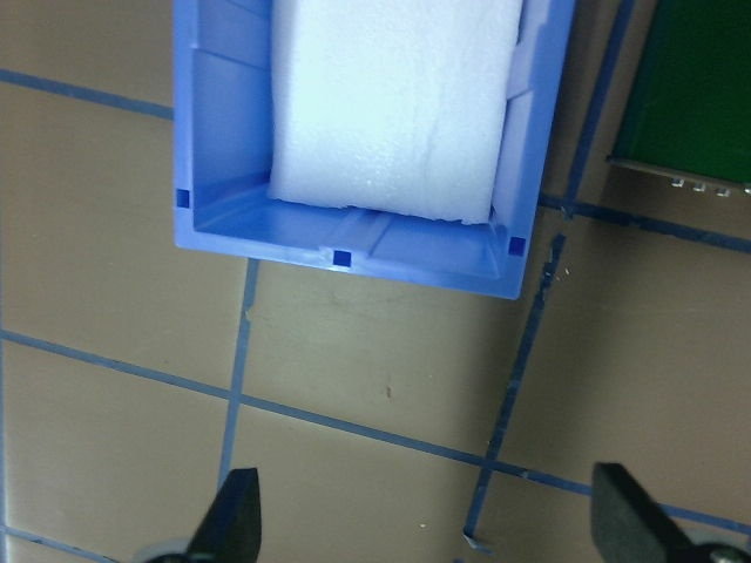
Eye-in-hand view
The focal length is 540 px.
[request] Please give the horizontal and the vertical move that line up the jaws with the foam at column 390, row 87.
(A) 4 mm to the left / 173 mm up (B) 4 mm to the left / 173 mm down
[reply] A
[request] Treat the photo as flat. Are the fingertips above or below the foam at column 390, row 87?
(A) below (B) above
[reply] A
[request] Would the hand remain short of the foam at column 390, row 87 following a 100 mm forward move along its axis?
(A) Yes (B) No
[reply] A
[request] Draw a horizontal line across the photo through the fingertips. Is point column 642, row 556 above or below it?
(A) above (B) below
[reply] B
